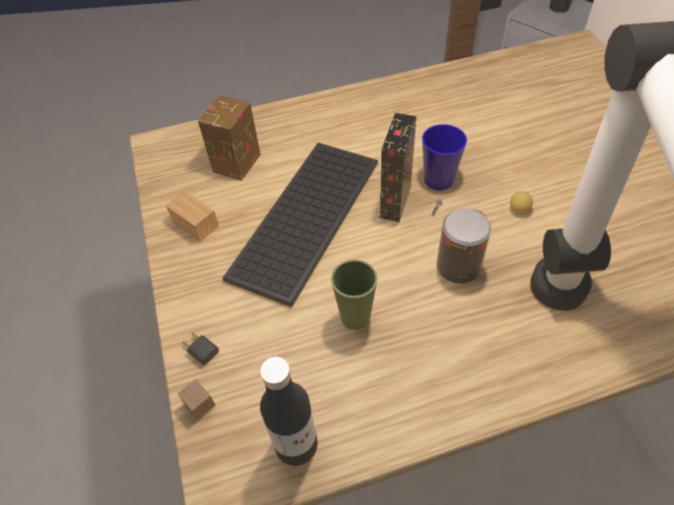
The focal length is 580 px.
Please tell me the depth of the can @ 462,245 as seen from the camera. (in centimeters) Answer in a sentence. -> From where the picture was taken, the can @ 462,245 is about 86.8 centimetres away.
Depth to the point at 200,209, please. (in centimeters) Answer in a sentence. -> The point at 200,209 is at a depth of 101.6 centimetres.
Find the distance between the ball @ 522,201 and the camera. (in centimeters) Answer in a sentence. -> Judging by eye, the ball @ 522,201 is 100.7 centimetres from the camera.
